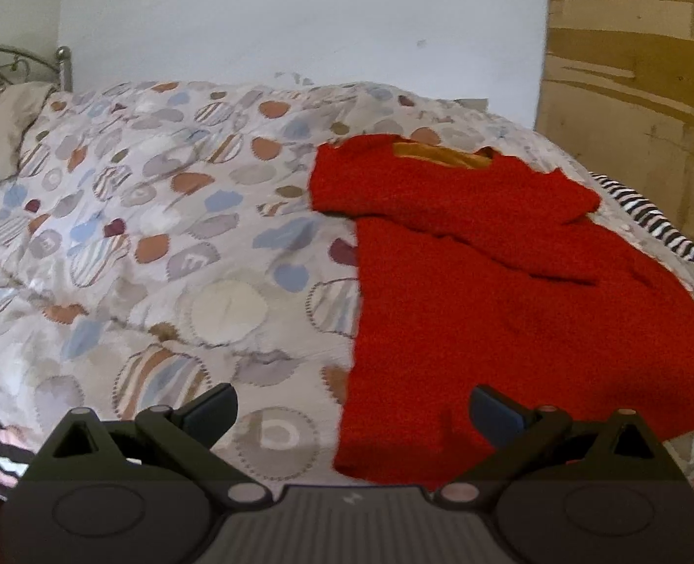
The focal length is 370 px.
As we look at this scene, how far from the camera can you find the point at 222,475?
0.063 m

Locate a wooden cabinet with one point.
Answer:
(644, 106)

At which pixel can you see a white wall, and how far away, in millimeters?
[301, 22], 1262 millimeters

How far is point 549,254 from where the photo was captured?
33.3 cm

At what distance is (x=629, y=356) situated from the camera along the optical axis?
8.57 inches

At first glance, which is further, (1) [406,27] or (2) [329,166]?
(1) [406,27]

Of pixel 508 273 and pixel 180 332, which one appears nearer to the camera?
pixel 180 332

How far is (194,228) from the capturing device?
0.394 metres

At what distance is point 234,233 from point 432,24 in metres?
1.495

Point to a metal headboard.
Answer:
(12, 64)

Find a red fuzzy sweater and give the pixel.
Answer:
(497, 302)

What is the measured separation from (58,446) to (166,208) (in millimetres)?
434

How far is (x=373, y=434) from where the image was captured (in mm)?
189

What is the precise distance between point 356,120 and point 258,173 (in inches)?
10.82

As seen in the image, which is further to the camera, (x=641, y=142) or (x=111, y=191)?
(x=641, y=142)

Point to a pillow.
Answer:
(2, 130)

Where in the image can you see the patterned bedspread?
(154, 254)

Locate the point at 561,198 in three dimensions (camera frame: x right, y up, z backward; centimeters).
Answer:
(31.6, 12.8, -46.6)

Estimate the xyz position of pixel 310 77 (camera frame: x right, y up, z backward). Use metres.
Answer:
(-0.160, 0.887, -1.404)

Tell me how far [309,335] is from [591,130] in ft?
4.788

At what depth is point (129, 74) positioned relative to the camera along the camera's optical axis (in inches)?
50.29

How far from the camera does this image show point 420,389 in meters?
0.216

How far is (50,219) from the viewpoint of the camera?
0.439m
